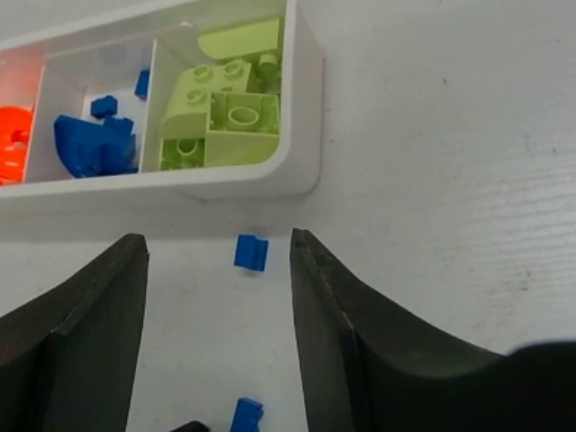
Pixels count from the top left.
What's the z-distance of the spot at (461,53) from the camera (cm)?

Around 27.4 cm

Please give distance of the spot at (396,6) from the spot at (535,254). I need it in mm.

Around 138 mm

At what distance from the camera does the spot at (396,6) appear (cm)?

Around 29.3 cm

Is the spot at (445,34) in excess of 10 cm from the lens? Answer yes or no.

Yes

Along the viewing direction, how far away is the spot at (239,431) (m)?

Around 0.275 m

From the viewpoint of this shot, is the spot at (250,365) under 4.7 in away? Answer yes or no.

No

